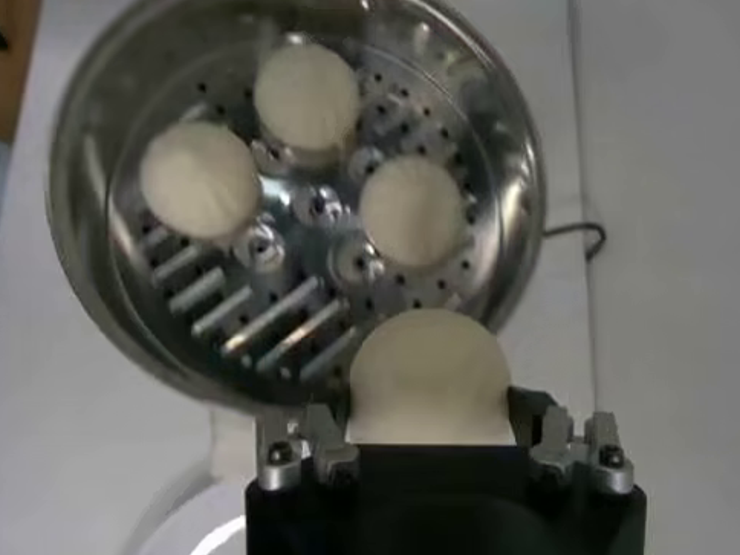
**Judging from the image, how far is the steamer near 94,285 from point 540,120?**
49.9 centimetres

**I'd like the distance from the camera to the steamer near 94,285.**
28.4 centimetres

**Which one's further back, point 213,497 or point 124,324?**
Point 213,497

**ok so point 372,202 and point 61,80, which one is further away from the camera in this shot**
Point 61,80

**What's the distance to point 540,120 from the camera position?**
58.0 centimetres

